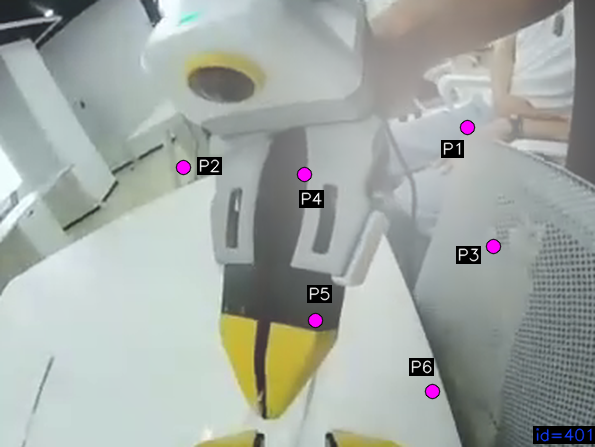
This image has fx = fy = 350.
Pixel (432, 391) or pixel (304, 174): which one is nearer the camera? Pixel (304, 174).
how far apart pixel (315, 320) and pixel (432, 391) ~18.2 cm.
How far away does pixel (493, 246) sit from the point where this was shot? ~23.4 cm.
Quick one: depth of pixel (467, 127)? ~87.8 cm.
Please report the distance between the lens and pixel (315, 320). ~13.4 cm.
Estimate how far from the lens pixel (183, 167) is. ~322.2 cm.
